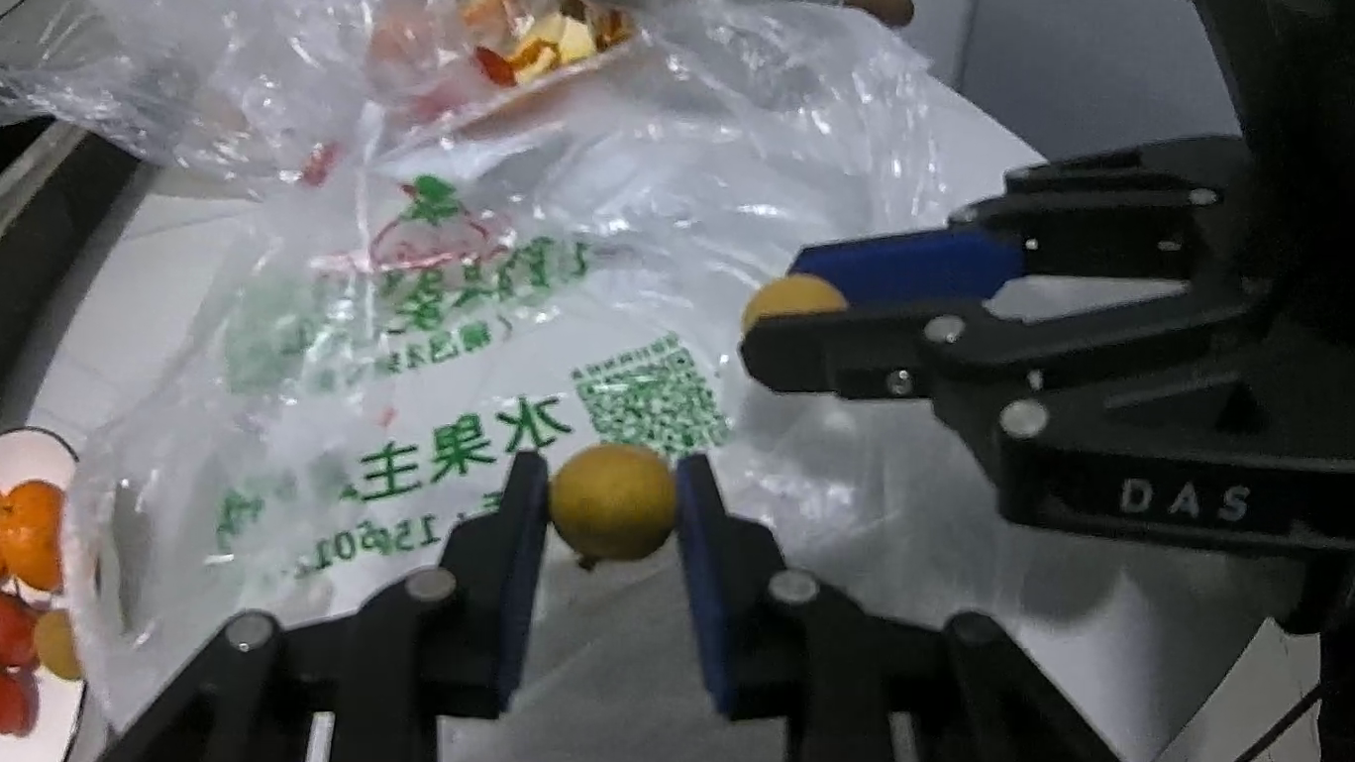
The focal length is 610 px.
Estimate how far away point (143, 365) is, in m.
0.230
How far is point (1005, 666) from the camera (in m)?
0.055
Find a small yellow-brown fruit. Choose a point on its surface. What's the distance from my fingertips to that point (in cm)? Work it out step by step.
Where the fingertips would meet: at (606, 479), depth ≈ 13.1 cm
Small yellow-brown fruit: at (614, 502), depth ≈ 10.6 cm
Forward = object depth - fingertip depth = 10.6 - 13.1 = -2.5 cm
Right of the fingertips ≈ 0.2 cm
Down from the fingertips ≈ -0.2 cm
Total distance = √(forward² + right² + down²) = √((-2.5)² + 0.2² + (-0.2)²) = 2.5 cm
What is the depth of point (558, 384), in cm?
21.0
